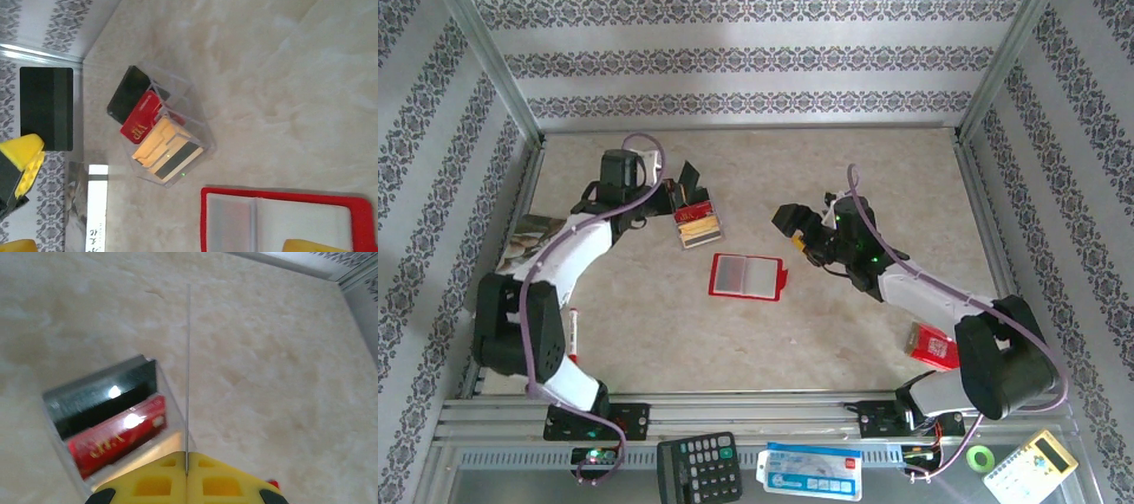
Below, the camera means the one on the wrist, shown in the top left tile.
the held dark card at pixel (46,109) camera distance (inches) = 10.7
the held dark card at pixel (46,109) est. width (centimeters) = 5.3
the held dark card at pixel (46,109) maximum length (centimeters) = 8.5
